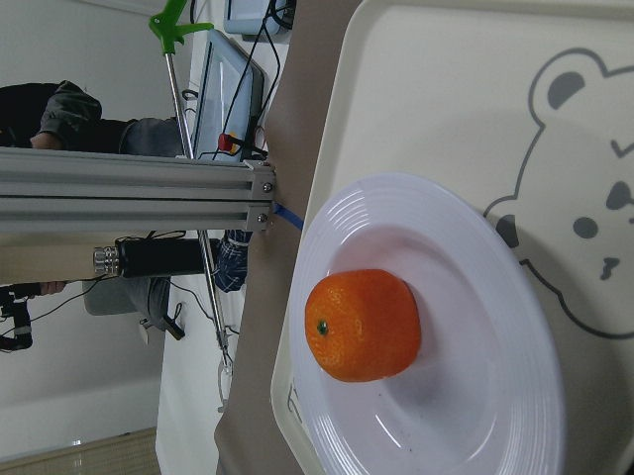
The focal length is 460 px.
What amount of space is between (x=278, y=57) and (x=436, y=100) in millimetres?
443

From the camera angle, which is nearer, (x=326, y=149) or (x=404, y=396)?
(x=404, y=396)

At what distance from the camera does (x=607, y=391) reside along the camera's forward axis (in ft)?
0.62

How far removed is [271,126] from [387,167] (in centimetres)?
18.2

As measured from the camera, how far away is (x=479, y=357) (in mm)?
246

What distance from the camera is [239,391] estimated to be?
1.817 feet

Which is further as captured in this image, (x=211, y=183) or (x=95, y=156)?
(x=211, y=183)

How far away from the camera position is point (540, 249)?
0.706 ft

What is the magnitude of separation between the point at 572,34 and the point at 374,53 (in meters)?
0.14

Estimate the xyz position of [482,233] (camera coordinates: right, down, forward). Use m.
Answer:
(0.075, -0.001, 0.208)

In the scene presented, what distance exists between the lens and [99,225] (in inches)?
15.23

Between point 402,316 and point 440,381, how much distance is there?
0.147 feet

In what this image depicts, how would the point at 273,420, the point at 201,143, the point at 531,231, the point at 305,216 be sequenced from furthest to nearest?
1. the point at 201,143
2. the point at 273,420
3. the point at 305,216
4. the point at 531,231

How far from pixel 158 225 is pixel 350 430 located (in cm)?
24.0

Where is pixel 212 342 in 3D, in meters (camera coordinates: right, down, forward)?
(-0.221, 0.224, 0.959)

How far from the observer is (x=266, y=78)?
69.7cm

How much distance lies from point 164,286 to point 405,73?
1.17 meters

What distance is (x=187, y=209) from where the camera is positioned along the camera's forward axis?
42.0cm

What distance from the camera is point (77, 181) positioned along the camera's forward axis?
1.204 feet

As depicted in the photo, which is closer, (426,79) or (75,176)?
(426,79)

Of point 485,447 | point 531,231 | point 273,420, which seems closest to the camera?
point 531,231

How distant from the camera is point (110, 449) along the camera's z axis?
6.847ft

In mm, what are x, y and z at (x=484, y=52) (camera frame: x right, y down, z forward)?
(87, -96, 240)
